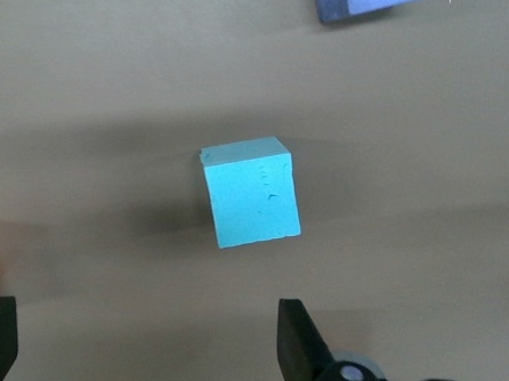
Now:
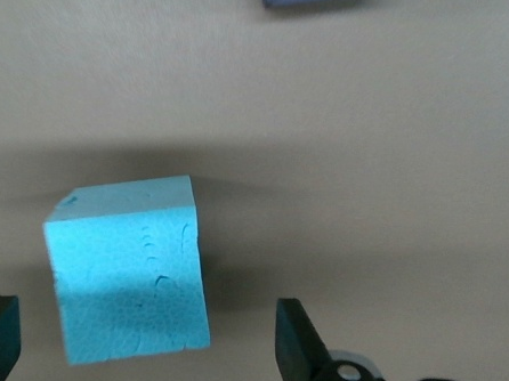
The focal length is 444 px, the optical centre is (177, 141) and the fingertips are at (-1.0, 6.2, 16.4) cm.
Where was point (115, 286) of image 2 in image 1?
[245, 201]
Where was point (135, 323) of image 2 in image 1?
[257, 222]
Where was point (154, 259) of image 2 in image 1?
[267, 185]
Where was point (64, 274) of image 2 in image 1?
[216, 196]
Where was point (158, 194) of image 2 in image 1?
[260, 148]
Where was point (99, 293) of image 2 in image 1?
[236, 206]
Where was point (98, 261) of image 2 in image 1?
[235, 187]
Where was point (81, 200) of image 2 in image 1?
[213, 154]
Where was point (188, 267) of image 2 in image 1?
[287, 189]
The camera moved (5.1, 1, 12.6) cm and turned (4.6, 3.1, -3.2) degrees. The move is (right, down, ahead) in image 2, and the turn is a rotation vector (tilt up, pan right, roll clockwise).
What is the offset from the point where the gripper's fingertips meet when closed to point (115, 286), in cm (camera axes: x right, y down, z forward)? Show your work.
In image 1: (245, 201)
Lens distortion: small
Corrected for the turn = (245, 201) rotated by (-4.6, -3.1, 3.2) degrees = (217, 240)
Disparity in x = 217 - 115 = 102 px
Pixels from centre = 217 - 177 = 40 px
Depth = (focal length · move right - pixels from centre · move ahead) / disparity = (444 · 5.1 - 40 · 12.6) / 102 = (2264.4 - 504) / 102 = 1760.4 / 102 = 17.3 cm
Right of the camera = (x - centre x) · depth / focal length = (115 - 177) · 17.3 / 444 = -2.4 cm
Down from the camera = (y - centre y) · depth / focal length = (286 - 141) · 17.3 / 444 = 5.6 cm
Offset = (right, down, depth) - fingertips = (-2.4, 5.6, 17.3) - (-1.0, 6.2, 16.4) = (-1.4, -0.6, 0.9) cm
If I closed now, would that point be between the fingertips? maybe
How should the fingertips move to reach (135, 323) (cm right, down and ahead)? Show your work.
In image 1: (257, 222)
Lens distortion: small
Corrected for the turn = (257, 222) rotated by (-4.6, -3.1, 3.2) degrees = (228, 262)
Disparity in x = 228 - 135 = 93 px
Pixels from centre = 228 - 177 = 51 px
Depth = (focal length · move right - pixels from centre · move ahead) / disparity = (444 · 5.1 - 51 · 12.6) / 93 = (2264.4 - 642.6) / 93 = 1621.8 / 93 = 17.4 cm
Right of the camera = (x - centre x) · depth / focal length = (135 - 177) · 17.4 / 444 = -1.6 cm
Down from the camera = (y - centre y) · depth / focal length = (323 - 141) · 17.4 / 444 = 7.1 cm
Offset = (right, down, depth) - fingertips = (-1.6, 7.1, 17.4) - (-1.0, 6.2, 16.4) = (-0.6, 0.9, 1.0) cm
If I closed now, would that point be between the fingertips? maybe
